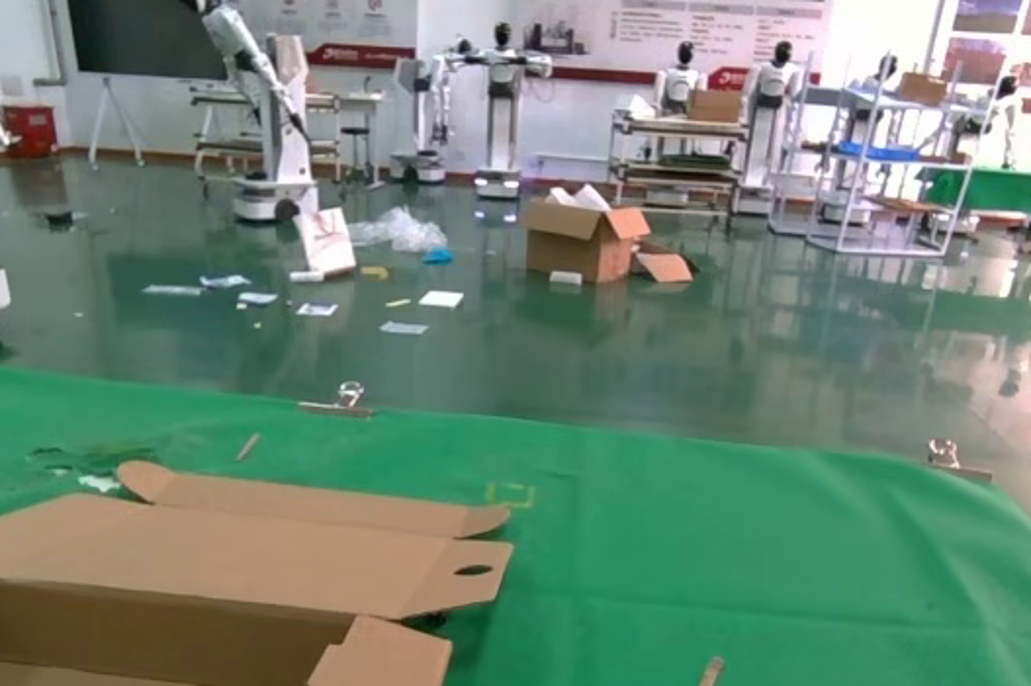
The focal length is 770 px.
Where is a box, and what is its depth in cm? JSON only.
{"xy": [580, 241], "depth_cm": 401.4}
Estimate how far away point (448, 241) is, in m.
4.629
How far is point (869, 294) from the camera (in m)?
4.086
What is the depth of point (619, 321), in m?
3.585
